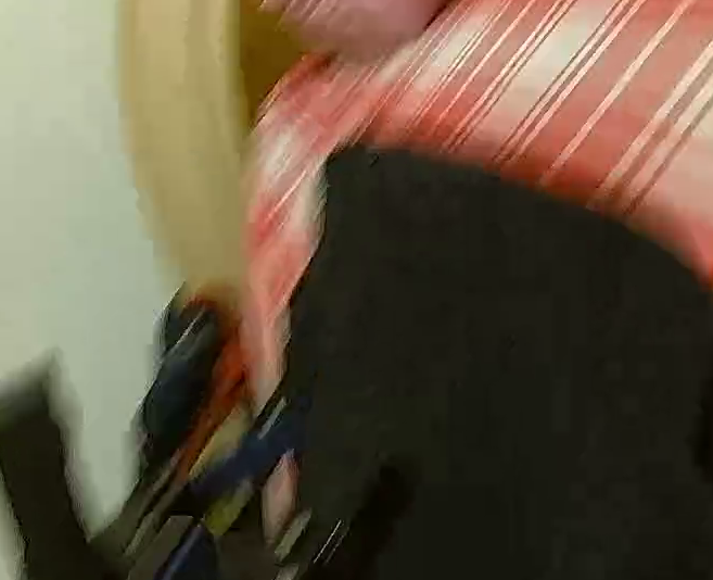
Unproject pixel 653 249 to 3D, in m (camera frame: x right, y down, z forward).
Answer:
(0.080, -0.012, 0.167)

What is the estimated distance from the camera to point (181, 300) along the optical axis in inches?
41.56

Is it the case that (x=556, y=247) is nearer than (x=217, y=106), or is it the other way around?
(x=556, y=247)

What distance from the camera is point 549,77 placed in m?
0.298

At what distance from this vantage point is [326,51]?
0.906 m

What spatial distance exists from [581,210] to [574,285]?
28 millimetres

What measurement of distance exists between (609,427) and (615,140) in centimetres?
11.6

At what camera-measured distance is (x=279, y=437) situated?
0.318 meters

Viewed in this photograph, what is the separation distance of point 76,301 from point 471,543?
37.27 inches

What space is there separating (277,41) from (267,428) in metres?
0.841

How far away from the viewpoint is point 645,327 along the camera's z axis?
155mm

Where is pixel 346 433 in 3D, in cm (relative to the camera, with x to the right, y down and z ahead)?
(-0.4, 5.5, 25.3)

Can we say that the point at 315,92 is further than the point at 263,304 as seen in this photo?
Yes

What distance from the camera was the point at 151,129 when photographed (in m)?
1.032

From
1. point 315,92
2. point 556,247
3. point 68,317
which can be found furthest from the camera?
point 68,317

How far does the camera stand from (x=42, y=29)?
35.70 inches

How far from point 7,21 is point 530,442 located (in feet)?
3.431

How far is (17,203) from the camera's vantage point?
37.00 inches

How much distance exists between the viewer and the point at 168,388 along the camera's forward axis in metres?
0.862

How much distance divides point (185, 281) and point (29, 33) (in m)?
0.502

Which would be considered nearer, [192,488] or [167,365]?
[192,488]

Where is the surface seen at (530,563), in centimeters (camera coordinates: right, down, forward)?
(4.1, 6.6, 14.8)

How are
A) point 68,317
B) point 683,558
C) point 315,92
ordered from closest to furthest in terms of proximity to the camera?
point 683,558 → point 315,92 → point 68,317
